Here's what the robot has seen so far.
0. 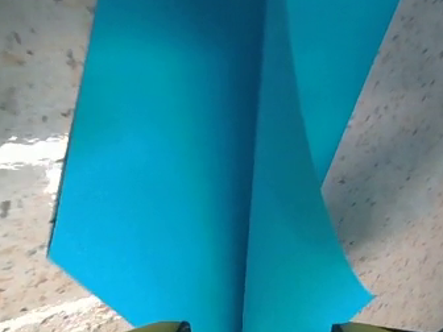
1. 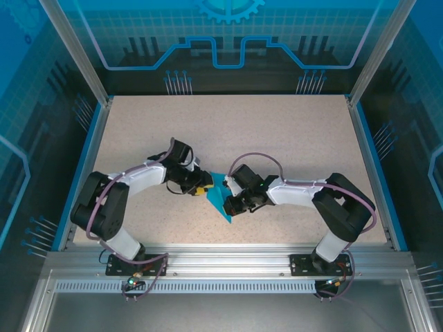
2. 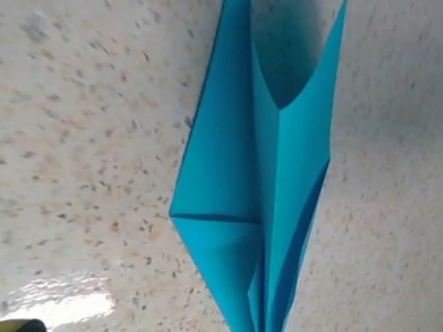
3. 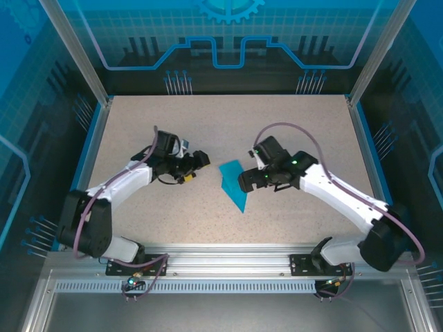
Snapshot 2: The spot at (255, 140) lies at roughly twenty-four centimetres from the camera.
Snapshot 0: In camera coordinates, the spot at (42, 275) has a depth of thirteen centimetres.
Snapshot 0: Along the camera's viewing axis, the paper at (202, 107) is thirteen centimetres out.
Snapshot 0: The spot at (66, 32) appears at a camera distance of ten centimetres.
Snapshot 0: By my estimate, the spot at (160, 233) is fifteen centimetres from the camera.
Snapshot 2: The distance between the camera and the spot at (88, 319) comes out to twenty-one centimetres.
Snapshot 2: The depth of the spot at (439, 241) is forty-three centimetres.
